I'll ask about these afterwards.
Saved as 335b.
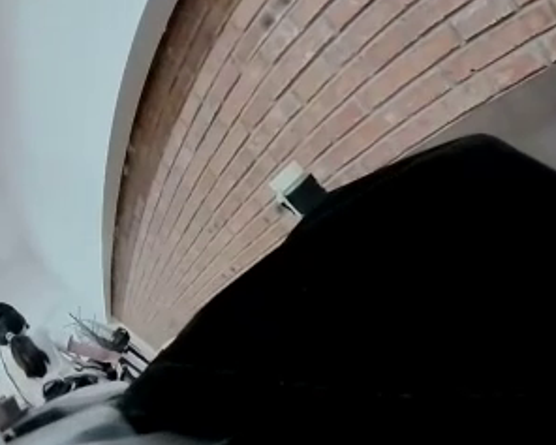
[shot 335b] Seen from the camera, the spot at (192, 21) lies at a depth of 0.73 m.
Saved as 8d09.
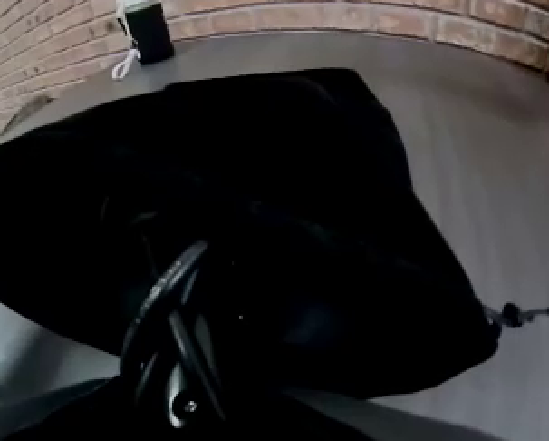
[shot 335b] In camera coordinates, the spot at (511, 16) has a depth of 0.34 m.
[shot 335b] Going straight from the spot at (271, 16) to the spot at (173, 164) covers 0.67 m.
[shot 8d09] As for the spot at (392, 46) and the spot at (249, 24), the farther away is the spot at (249, 24).
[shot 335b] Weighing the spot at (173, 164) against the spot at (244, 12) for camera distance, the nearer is the spot at (244, 12).
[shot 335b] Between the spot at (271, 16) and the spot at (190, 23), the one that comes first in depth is the spot at (271, 16).
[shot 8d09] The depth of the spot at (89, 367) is 0.10 m.
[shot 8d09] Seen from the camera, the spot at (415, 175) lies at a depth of 0.20 m.
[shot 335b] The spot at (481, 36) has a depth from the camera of 0.39 m.
